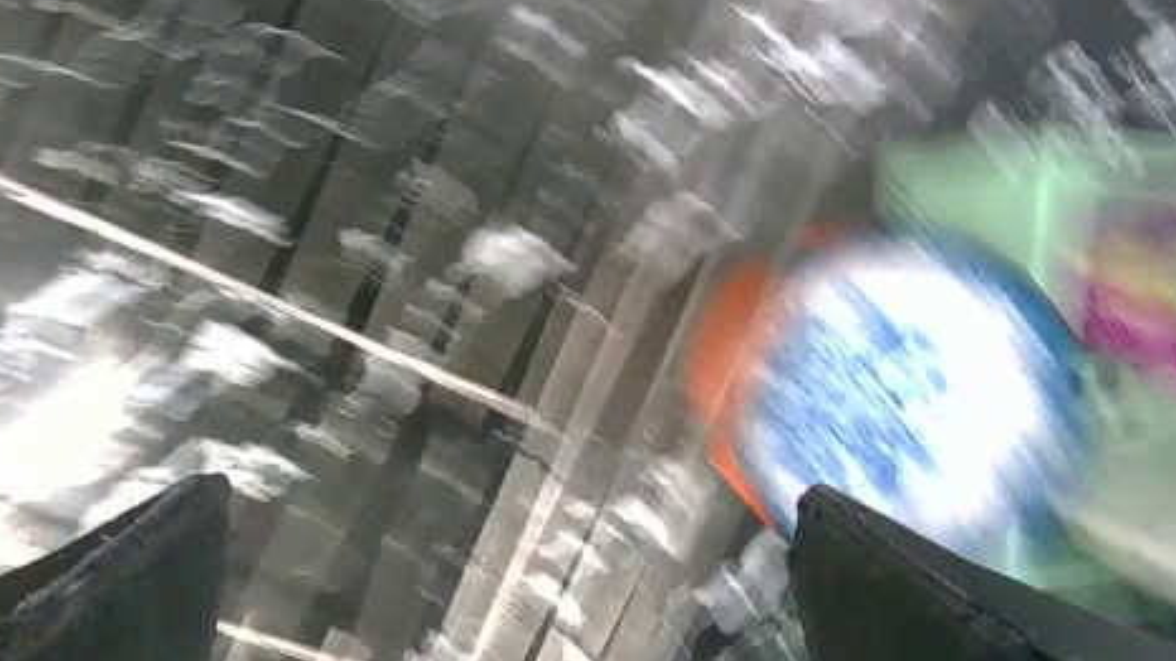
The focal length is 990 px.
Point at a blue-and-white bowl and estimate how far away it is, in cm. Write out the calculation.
Location: (907, 389)
Edge pixels: (734, 363), (1083, 420)
Size in pixels = √((1083 - 734)² + (420 - 363)²) = 354 px
Real size ≈ 12.6 cm
Depth = focal length × real size / size in pixels = 990 × 12.6 / 354 = 35.2 cm
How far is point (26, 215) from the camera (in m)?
0.323
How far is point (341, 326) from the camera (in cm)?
36.0
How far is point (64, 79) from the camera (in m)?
0.321
